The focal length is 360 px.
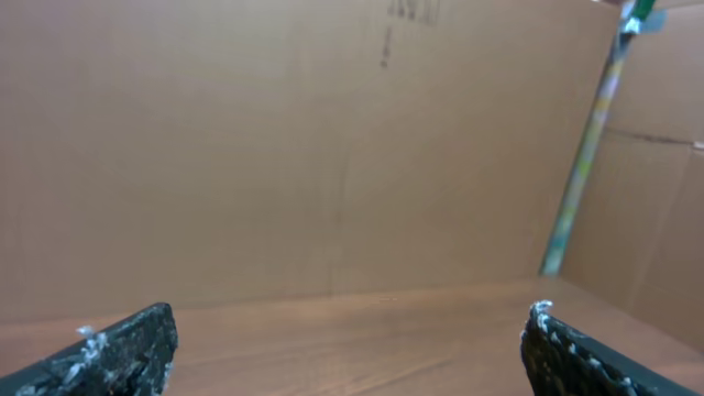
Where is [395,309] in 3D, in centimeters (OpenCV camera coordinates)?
(9.4, 24.9, 80.2)

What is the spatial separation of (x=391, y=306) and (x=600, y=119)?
78.8 centimetres

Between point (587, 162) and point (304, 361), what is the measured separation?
95.6 centimetres

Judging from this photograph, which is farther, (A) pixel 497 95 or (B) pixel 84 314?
(A) pixel 497 95

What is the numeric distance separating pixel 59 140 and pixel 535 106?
99.4 centimetres

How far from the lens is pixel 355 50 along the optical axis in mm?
699

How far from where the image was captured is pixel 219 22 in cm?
60.0

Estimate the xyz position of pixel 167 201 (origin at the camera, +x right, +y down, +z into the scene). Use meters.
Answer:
(-0.337, 0.006, 0.645)

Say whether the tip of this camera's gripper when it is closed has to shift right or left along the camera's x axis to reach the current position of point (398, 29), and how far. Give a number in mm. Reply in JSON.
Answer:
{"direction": "right", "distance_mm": 92}

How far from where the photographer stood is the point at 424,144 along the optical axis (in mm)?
815

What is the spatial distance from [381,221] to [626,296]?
69.5cm

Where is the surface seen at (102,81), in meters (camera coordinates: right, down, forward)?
(-0.398, -0.185, 0.562)

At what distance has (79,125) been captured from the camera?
567mm

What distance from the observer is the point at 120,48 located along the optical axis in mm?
559

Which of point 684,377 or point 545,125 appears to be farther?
point 545,125

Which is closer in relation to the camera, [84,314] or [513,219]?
[84,314]

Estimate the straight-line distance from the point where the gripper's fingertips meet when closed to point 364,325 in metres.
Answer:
0.674

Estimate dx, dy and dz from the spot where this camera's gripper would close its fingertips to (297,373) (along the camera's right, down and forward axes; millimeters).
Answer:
(-90, 251, 483)

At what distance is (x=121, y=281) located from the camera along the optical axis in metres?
0.652

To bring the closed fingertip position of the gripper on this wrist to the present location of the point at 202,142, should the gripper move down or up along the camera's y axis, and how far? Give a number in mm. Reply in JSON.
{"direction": "up", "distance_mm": 134}

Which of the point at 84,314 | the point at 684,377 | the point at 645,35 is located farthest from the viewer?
the point at 645,35

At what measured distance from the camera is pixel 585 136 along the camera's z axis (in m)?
0.999

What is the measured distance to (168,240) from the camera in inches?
26.13

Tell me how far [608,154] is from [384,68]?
2.323 feet

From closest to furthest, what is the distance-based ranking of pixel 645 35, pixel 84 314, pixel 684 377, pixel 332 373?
1. pixel 332 373
2. pixel 84 314
3. pixel 684 377
4. pixel 645 35

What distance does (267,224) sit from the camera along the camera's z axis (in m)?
0.728

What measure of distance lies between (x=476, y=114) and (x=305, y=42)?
1.414 ft
